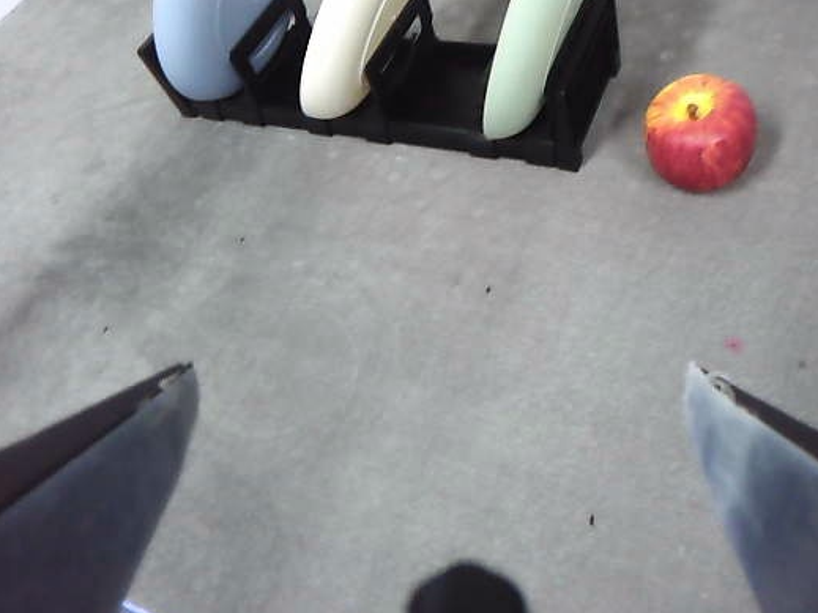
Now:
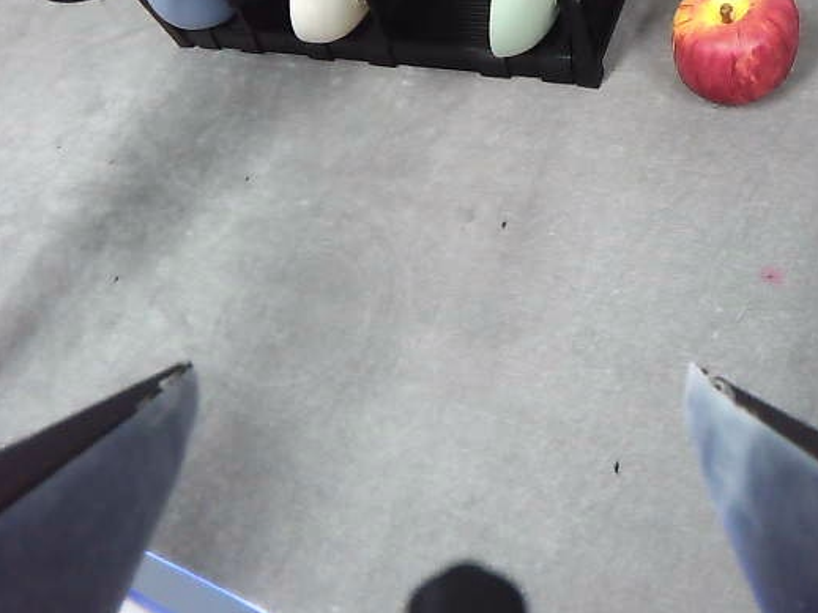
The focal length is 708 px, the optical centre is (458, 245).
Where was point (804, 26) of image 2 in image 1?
[761, 127]
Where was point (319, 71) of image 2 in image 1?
[317, 145]
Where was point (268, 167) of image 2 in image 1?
[264, 230]
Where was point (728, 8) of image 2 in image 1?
[694, 107]
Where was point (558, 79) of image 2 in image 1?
[541, 162]
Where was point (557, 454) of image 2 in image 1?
[535, 507]
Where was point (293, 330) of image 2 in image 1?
[281, 383]
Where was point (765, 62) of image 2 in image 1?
[726, 154]
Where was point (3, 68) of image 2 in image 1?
[5, 127]
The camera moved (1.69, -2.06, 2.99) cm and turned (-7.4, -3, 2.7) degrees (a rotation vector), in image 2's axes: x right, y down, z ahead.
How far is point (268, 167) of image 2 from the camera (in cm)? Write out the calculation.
In image 1: (264, 230)
Lens distortion: small
Without the rotation = (264, 230) rotated by (7.4, 3, -2.7) degrees = (299, 147)
Parallax in x = 299 − 268 = 31 px
Pixels from centre = 299 − 458 = -159 px
Depth = (focal length × move right − pixels from centre × move ahead) ÷ parallax = (708 × 1.69 − (-159) × 2.99) ÷ 31 = (1196.52 − (-475.41)) ÷ 31 = 1671.93 ÷ 31 = 53.9 cm
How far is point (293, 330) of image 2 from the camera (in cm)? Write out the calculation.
In image 1: (281, 383)
Lens distortion: small
Without the rotation = (281, 383) rotated by (7.4, 3, -2.7) degrees = (327, 296)
Parallax in x = 327 − 293 = 34 px
Pixels from centre = 327 − 458 = -131 px
Depth = (focal length × move right − pixels from centre × move ahead) ÷ parallax = (708 × 1.69 − (-131) × 2.99) ÷ 34 = (1196.52 − (-391.69)) ÷ 34 = 1588.21 ÷ 34 = 46.7 cm
